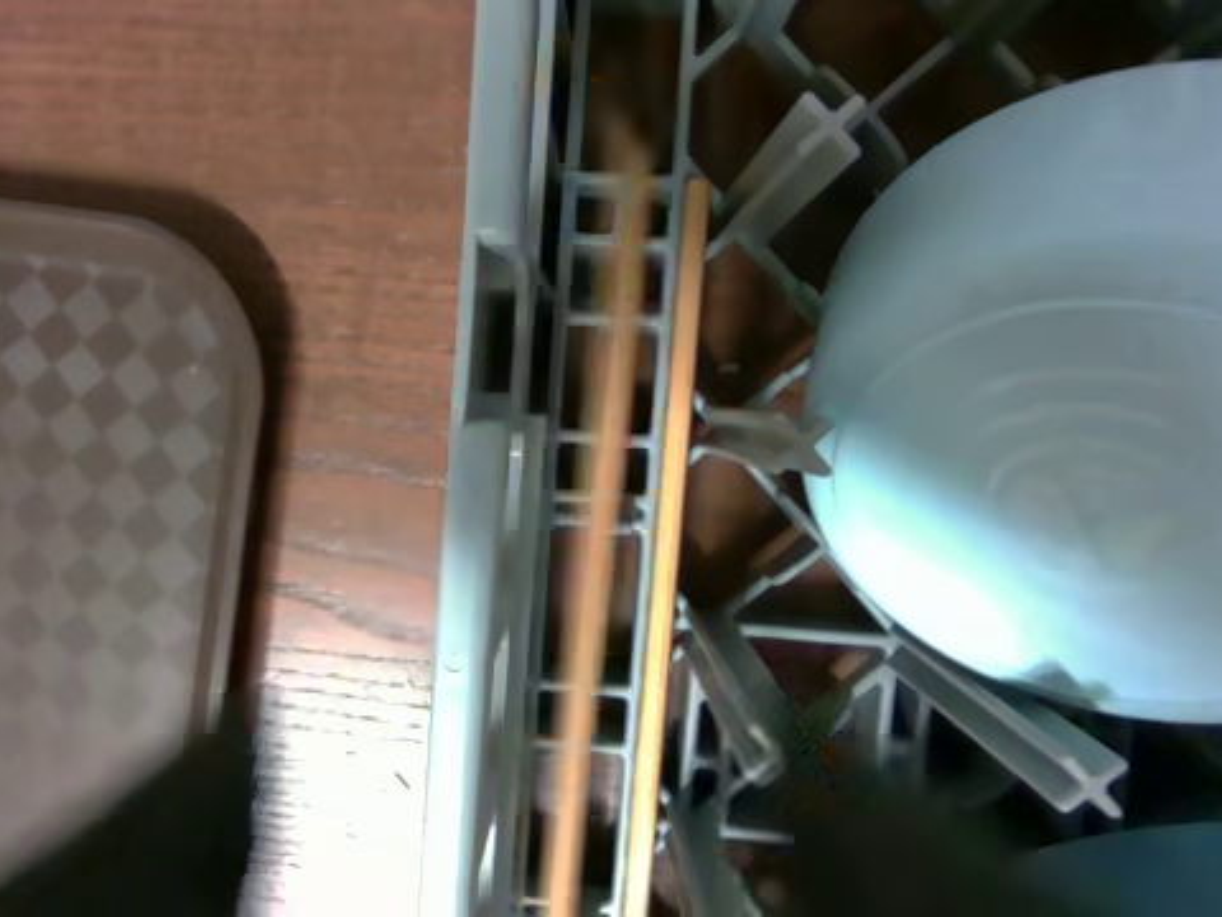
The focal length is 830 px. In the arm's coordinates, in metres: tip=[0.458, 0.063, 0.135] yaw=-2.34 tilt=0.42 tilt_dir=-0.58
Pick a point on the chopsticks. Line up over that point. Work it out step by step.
Chopsticks: at (599, 510)
Where the gripper would land: (534, 609)
Error right in the picture ≈ 0.014 m
Error up in the picture ≈ 0.018 m
Picture right, in the arm's axes = (cos(yaw), sin(yaw)) = (cos(-2.34), sin(-2.34)) = (-0.696, -0.718)
Picture up, in the arm's axes = (-sin(yaw), cos(yaw)) = (0.718, -0.696)
Move = error right · picture right + error up · picture up = 0.014 · (-0.696, -0.718) + 0.018 · (0.718, -0.696) = (0.003, -0.023) m
Target = tip + move = (0.458, 0.063) + (0.003, -0.023) = (0.461, 0.040) m
Distance to move = √(0.003² + (-0.023)²) = 0.023 m
Lined up to begin with (within 0.02 m)? 0.023 ≥ 0.02, so no
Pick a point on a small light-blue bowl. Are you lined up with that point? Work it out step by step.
Small light-blue bowl: at (1073, 406)
Where the gripper would land: (534, 609)
Error right in the picture ≈ 0.084 m
Error up in the picture ≈ 0.042 m
Picture right, in the arm's axes = (cos(yaw), sin(yaw)) = (cos(-2.34), sin(-2.34)) = (-0.696, -0.718)
Picture up, in the arm's axes = (-sin(yaw), cos(yaw)) = (0.718, -0.696)
Move = error right · picture right + error up · picture up = 0.084 · (-0.696, -0.718) + 0.042 · (0.718, -0.696) = (-0.028, -0.090) m
Target = tip + move = (0.458, 0.063) + (-0.028, -0.090) = (0.430, -0.027) m
Distance to move = √((-0.028)² + (-0.090)²) = 0.094 m
Lined up (within 0.02 m)? 0.094 ≥ 0.02, so no
